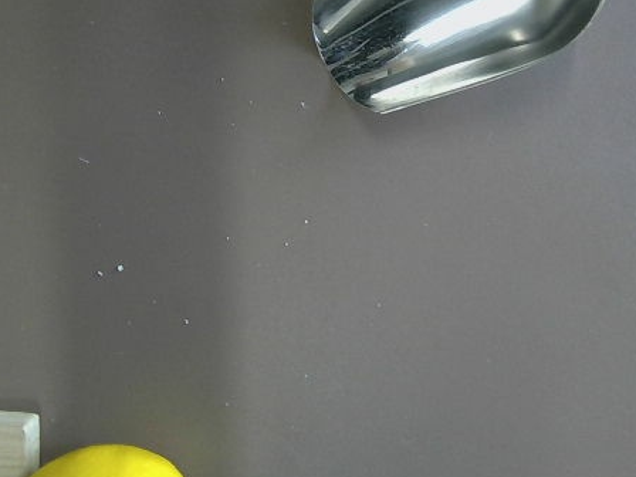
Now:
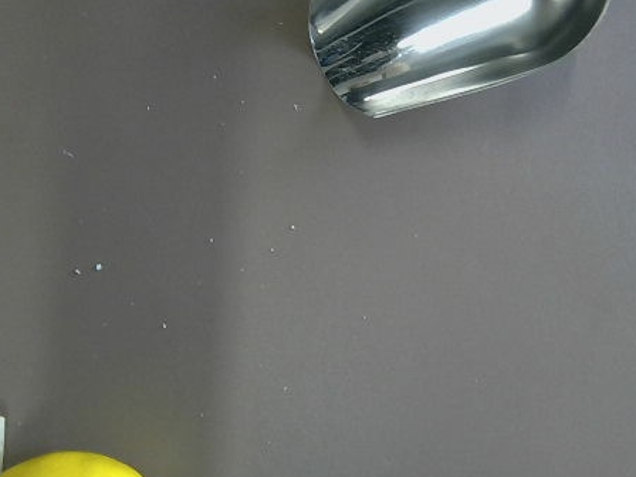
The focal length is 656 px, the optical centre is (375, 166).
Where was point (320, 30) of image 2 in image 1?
[324, 30]
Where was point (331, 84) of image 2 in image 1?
[337, 82]
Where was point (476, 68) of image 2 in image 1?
[478, 61]
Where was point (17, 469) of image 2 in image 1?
[55, 464]
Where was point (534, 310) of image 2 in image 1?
[543, 291]
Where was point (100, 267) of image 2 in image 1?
[121, 268]
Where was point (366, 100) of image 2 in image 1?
[373, 97]
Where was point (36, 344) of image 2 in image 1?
[64, 344]
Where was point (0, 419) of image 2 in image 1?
[35, 417]
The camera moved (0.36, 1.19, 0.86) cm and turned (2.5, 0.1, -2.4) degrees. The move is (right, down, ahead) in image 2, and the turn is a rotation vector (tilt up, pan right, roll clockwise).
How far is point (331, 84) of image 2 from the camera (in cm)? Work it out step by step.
In image 1: (337, 82)
Lens distortion: small
Without the rotation = (337, 82) rotated by (-2.5, -0.1, 2.4) degrees = (339, 109)
Shift in y = 109 - 84 = 25 px
Pixels from centre = 109 - 166 = -57 px
Depth = (focal length * move down - pixels from centre * move ahead) / shift = (656 * 1.19 - (-57) * 0.86) / 25 = (780.64 - (-49.02)) / 25 = 829.66 / 25 = 33.2 cm
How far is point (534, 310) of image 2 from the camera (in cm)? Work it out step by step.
In image 1: (543, 291)
Lens distortion: small
Without the rotation = (543, 291) rotated by (-2.5, -0.1, 2.4) degrees = (537, 328)
Shift in y = 328 - 310 = 18 px
Pixels from centre = 328 - 166 = 162 px
Depth = (focal length * move down - pixels from centre * move ahead) / shift = (656 * 1.19 - 162 * 0.86) / 18 = (780.64 - 139.32) / 18 = 641.32 / 18 = 35.6 cm
